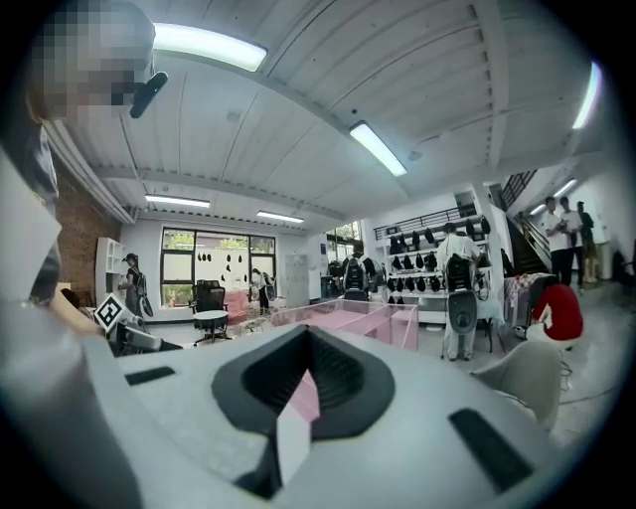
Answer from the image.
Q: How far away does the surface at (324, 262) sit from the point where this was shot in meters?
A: 6.02 metres
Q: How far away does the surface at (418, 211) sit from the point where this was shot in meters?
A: 6.81 metres
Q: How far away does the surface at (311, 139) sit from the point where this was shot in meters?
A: 1.65 metres
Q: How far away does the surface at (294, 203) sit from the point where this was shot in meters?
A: 3.32 metres
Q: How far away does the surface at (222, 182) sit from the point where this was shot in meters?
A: 2.31 metres
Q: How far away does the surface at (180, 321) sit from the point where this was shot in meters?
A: 2.96 metres
